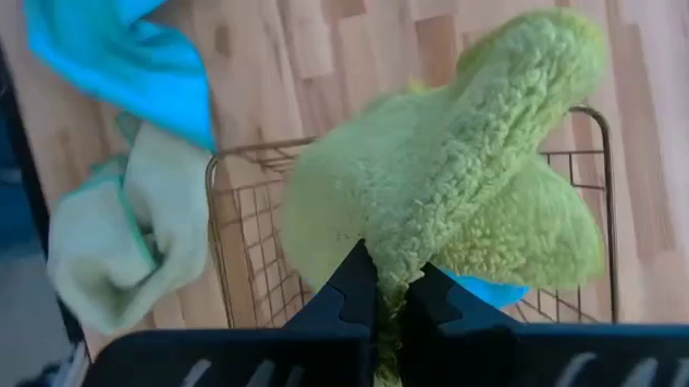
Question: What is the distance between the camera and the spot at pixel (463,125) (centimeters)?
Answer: approximately 8cm

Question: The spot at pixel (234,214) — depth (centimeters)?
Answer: approximately 39cm

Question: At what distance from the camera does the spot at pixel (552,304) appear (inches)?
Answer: approximately 14in

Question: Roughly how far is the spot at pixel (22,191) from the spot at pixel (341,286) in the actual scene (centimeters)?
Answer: approximately 51cm

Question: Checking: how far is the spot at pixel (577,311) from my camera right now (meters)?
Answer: approximately 0.37m

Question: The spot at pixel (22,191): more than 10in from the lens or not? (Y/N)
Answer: Y

